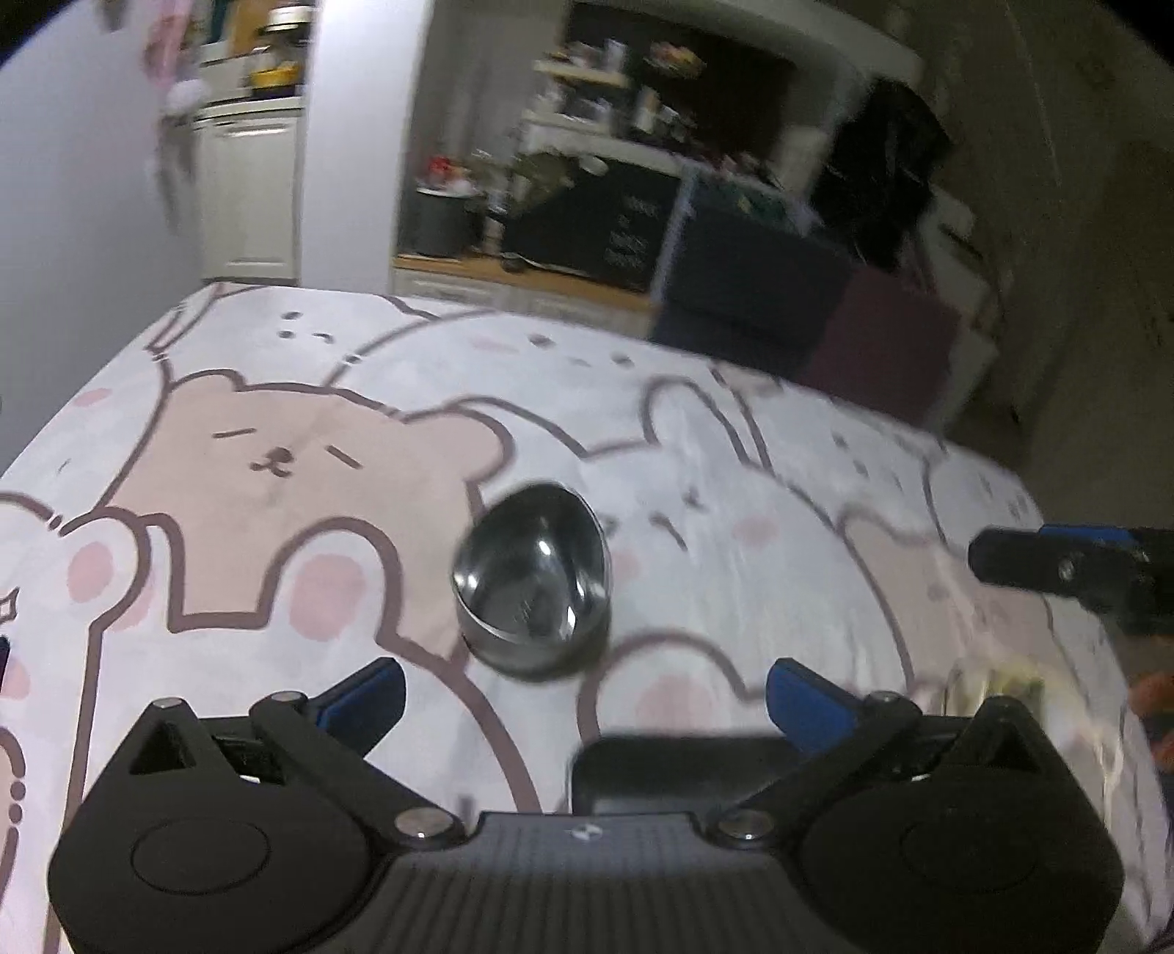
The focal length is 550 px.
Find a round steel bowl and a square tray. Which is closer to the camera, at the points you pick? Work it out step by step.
Round steel bowl: pixel (530, 579), depth: about 33.5 cm
Square tray: pixel (659, 762), depth: about 22.5 cm
Comparison: 22.5 < 33.5
Closer: square tray
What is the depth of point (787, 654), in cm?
34.4
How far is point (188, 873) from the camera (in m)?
0.04
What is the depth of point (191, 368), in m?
0.41
